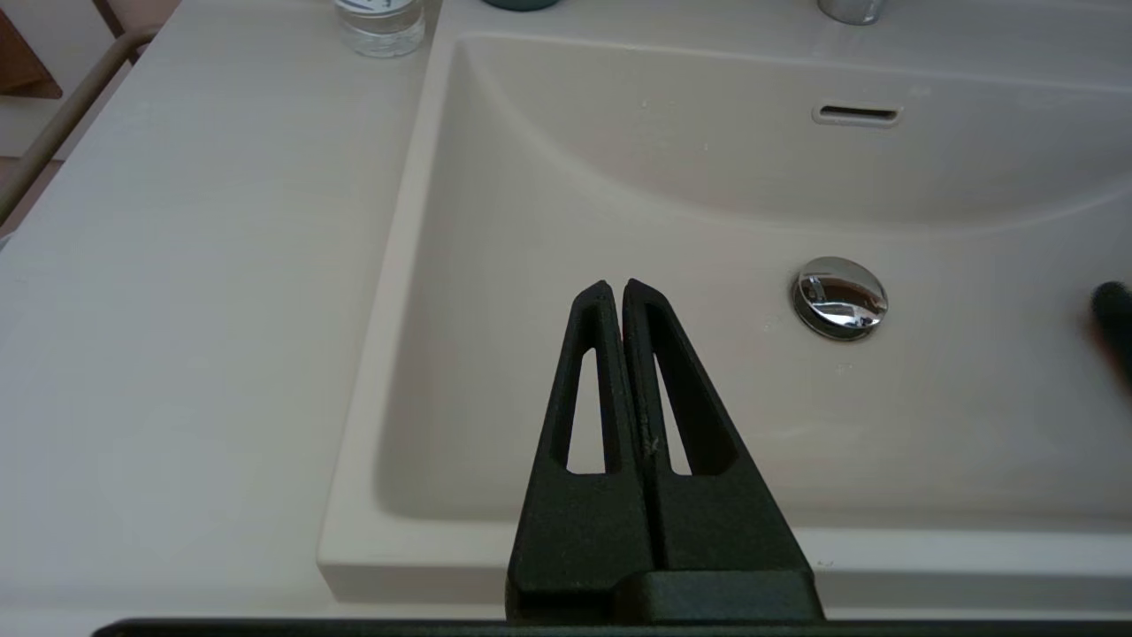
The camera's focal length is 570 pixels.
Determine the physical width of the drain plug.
6.8cm
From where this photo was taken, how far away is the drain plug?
43.2cm
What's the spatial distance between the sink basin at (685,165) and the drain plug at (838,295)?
15.5cm
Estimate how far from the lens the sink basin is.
45.5cm
